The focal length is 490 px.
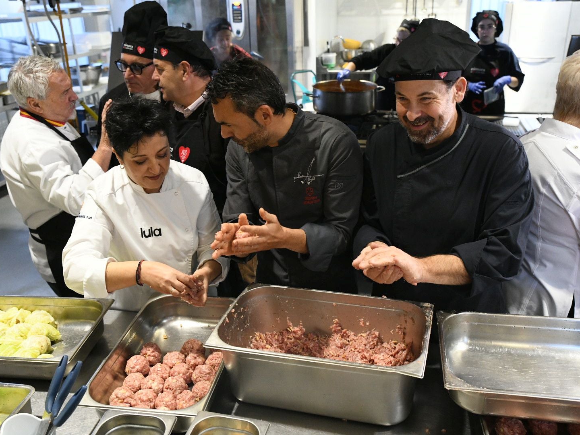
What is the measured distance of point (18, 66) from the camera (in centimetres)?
255

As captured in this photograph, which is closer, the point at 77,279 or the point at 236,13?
the point at 77,279

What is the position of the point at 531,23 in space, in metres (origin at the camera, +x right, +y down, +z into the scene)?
(3.19, -2.56, 6.50)

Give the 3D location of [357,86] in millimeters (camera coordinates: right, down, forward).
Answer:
(471, -915, 3431)

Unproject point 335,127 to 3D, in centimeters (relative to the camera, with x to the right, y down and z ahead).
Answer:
(18, -35, 191)

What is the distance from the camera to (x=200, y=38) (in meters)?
2.74

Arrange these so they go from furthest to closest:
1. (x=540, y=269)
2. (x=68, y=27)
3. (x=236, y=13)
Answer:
(x=68, y=27) → (x=236, y=13) → (x=540, y=269)

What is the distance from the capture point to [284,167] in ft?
6.24

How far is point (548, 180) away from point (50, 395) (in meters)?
1.69

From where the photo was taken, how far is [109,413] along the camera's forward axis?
1.35 m

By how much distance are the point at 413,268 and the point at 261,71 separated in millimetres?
896

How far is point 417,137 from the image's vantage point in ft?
5.60

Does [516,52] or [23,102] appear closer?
[23,102]

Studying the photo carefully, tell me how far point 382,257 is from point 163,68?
1.48m

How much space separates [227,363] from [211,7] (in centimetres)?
558

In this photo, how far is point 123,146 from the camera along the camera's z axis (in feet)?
5.93

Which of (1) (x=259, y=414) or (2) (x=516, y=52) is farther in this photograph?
(2) (x=516, y=52)

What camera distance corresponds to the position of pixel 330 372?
135 cm

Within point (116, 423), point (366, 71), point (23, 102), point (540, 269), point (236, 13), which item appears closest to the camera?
point (116, 423)

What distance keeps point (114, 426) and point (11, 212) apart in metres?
5.08

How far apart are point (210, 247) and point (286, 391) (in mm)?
820

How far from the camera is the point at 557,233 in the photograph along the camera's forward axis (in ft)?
5.78

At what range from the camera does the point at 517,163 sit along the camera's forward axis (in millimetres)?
1638
